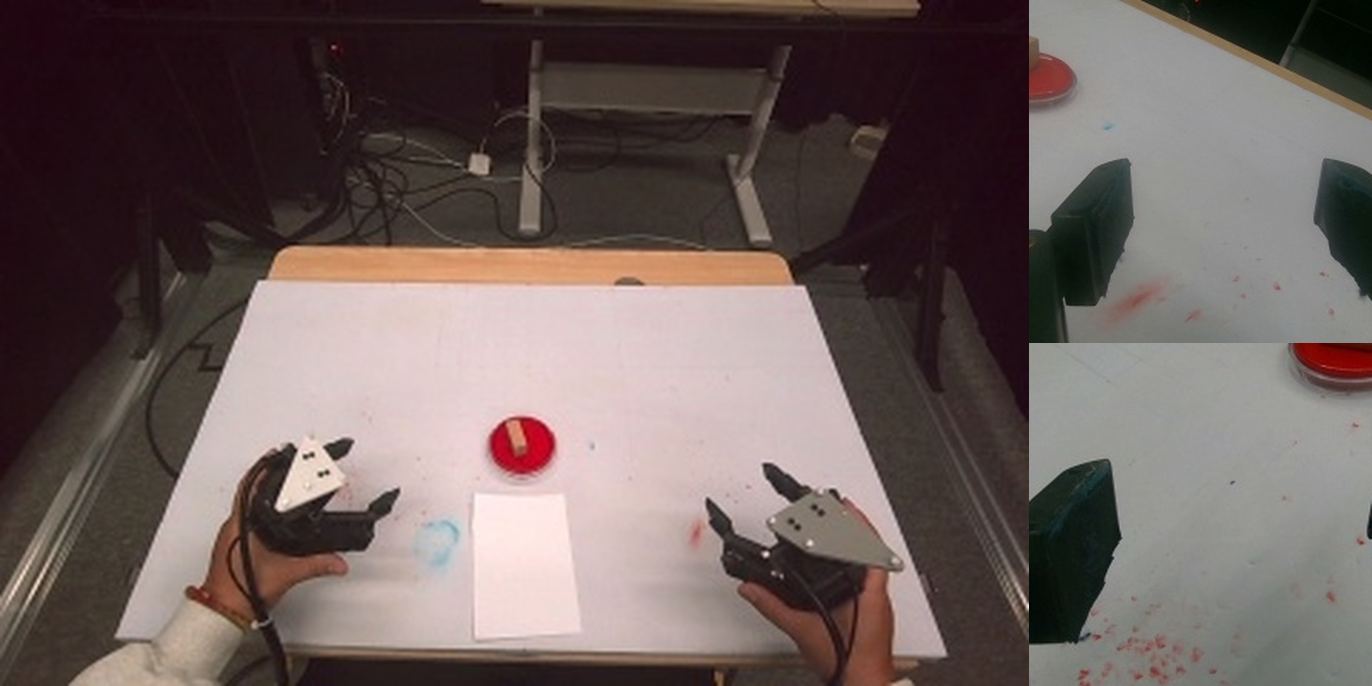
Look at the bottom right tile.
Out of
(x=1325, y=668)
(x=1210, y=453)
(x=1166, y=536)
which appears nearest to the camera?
(x=1325, y=668)

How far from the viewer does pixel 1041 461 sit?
233mm

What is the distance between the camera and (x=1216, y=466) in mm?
199

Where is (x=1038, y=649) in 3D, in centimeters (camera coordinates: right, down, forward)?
(-7.0, 5.8, 16.5)

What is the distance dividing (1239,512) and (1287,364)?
0.384 feet

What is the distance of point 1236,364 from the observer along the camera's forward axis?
246 mm

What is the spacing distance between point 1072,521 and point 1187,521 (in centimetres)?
10.2

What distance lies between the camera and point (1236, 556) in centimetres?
16.7

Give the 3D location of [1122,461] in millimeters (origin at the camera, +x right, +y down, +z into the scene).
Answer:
(-45, -31, 217)

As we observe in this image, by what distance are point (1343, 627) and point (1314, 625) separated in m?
0.011

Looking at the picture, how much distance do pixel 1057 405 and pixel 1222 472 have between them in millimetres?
141

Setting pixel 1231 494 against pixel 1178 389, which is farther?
pixel 1178 389

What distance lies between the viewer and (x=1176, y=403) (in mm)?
236

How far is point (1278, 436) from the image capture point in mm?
201

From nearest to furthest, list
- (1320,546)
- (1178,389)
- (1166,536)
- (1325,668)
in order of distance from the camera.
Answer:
1. (1325,668)
2. (1320,546)
3. (1166,536)
4. (1178,389)

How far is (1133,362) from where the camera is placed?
0.894 feet

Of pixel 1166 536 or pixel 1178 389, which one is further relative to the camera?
pixel 1178 389

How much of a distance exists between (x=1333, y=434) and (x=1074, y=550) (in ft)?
0.512

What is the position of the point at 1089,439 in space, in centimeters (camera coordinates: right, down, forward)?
(-6.9, -4.7, 23.5)

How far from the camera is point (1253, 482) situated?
0.188m

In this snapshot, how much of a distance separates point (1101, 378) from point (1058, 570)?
0.225 m

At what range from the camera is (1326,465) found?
184 mm

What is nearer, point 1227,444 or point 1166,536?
point 1166,536
